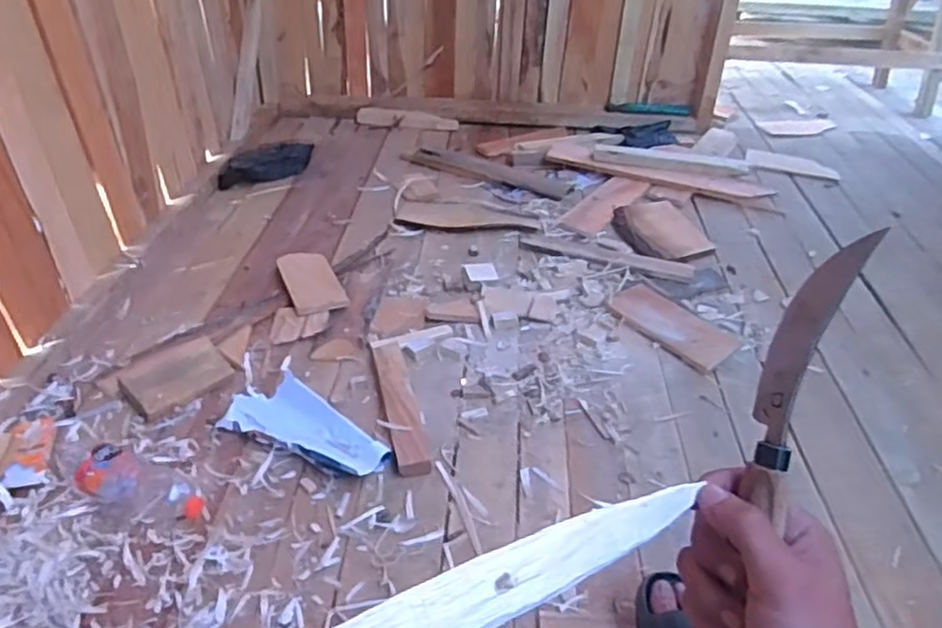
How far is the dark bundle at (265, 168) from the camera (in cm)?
178.7
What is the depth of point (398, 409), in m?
1.078
